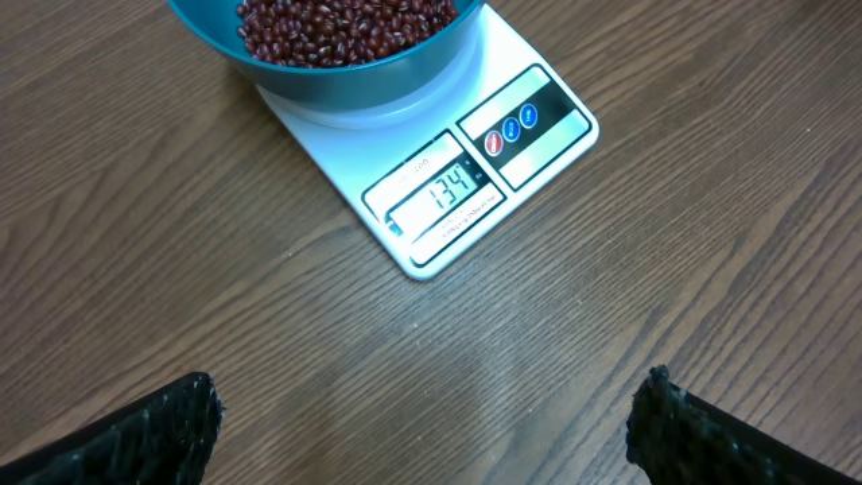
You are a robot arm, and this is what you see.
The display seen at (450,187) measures 21 mm across.
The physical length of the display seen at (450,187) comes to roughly 52 mm.
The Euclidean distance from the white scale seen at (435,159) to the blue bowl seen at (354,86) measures 75 mm.
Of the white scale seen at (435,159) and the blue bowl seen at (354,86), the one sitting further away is the white scale.
